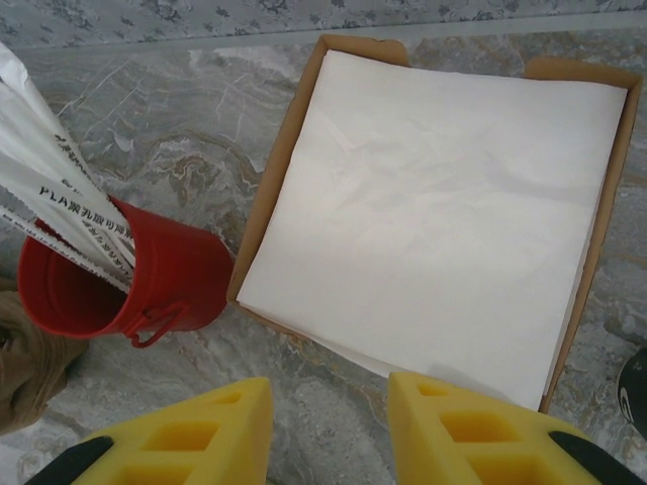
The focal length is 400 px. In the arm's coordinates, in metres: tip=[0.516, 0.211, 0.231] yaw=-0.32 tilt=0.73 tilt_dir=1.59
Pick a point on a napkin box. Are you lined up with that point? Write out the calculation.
Napkin box: pixel (434, 202)
Going straight down, the gripper lands at: (404, 357)
Gap right in the image ≈ 0.026 m
Gap up in the image ≈ 0.098 m
Image right, in the arm's axes = (cos(yaw), sin(yaw)) = (cos(-0.32), sin(-0.32)) = (0.949, -0.315)
Image up, in the arm's axes = (-sin(yaw), cos(yaw)) = (0.315, 0.949)
Move = gap right × image right + gap up × image up = 0.026 × (0.949, -0.315) + 0.098 × (0.315, 0.949) = (0.056, 0.085) m
Target = tip + move = (0.516, 0.211) + (0.056, 0.085) = (0.572, 0.296) m
Length of the move = √(0.056² + 0.085²) = 0.102 m
Lined up (within 0.02 m)? 0.102 ≥ 0.02, so no
